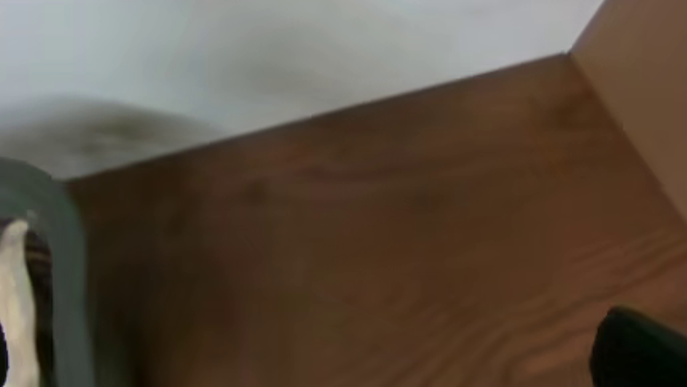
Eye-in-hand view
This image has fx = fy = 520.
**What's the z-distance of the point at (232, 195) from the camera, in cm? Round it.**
Roughly 59 cm from the viewpoint.

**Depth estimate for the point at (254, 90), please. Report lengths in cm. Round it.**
Close to 56 cm.

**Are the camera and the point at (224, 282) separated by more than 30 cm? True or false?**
True

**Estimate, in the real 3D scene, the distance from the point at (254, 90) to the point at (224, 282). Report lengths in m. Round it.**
~0.21 m

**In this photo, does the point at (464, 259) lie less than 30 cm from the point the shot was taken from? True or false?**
False

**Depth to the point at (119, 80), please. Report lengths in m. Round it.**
Close to 0.48 m.

